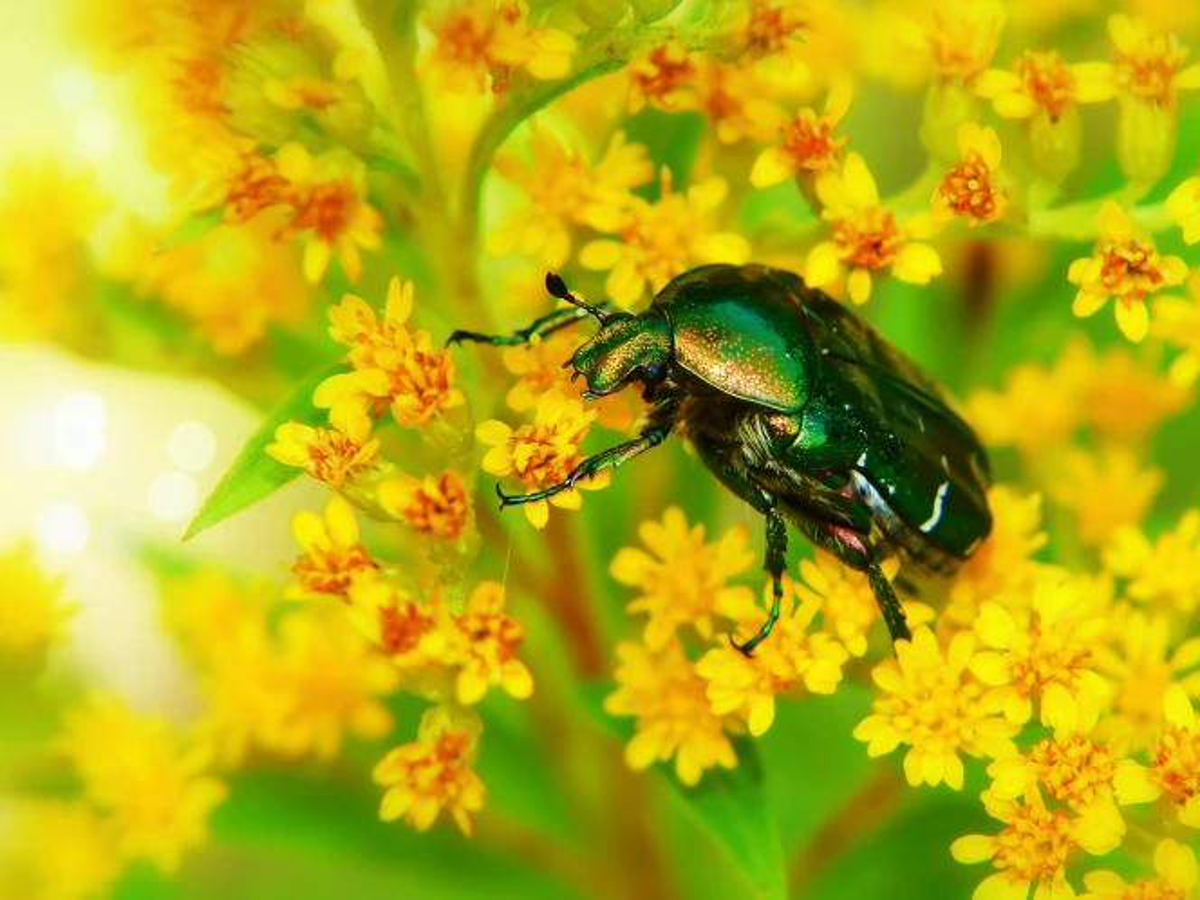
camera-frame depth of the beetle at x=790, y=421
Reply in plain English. The camera sees the beetle at x=790, y=421 at a depth of 80 mm.
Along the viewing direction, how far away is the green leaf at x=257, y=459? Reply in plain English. The camera is separated from the green leaf at x=257, y=459 by 72 mm.
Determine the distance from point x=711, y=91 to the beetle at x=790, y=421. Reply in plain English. The vector from point x=711, y=91 to the beetle at x=790, y=421 has a length of 14 mm.
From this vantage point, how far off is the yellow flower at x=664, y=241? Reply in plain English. The range from the camera to the yellow flower at x=664, y=241 is 82 mm.
